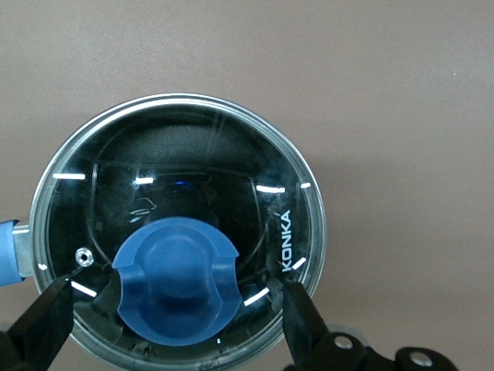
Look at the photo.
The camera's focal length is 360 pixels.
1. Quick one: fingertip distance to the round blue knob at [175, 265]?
1.1 cm.
